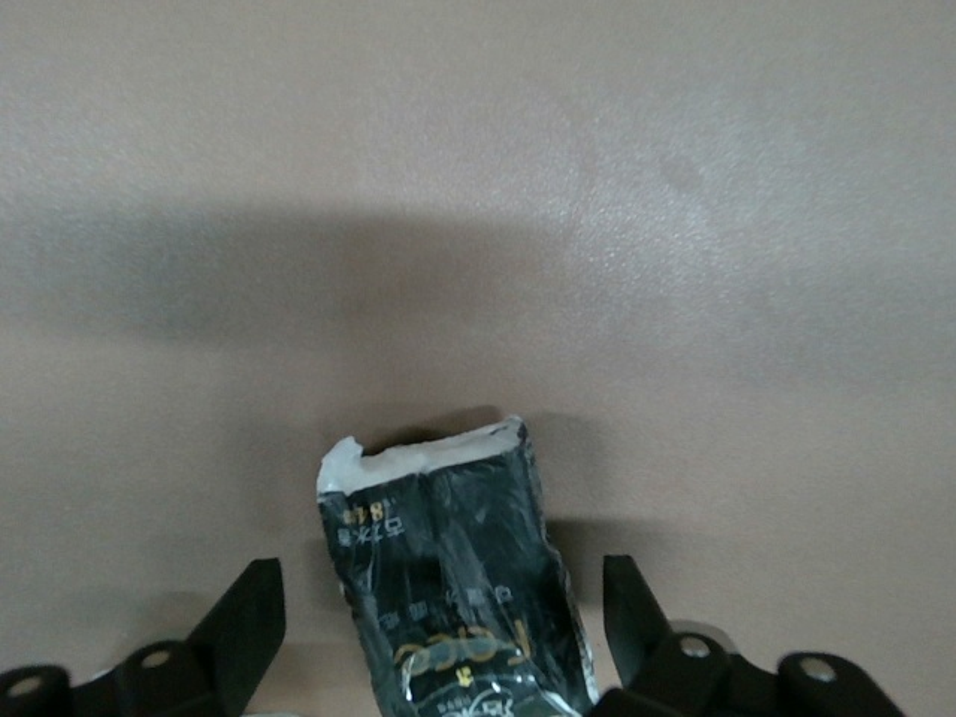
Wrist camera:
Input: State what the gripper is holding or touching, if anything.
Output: The gripper doesn't appear to be holding anything; its jaws are open on either side of a packet.
Input: How big is the gap between the gripper tips and the snack wrapper at (x=448, y=590) (inches)?
Output: Looks like 1.5 inches.
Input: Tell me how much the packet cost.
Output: Can't tell from the photo.
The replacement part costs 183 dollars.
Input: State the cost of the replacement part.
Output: The replacement part costs 183 dollars.
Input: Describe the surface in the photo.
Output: It is a plain, smooth, beige-grey surface with a slight sheen and some soft shadows.
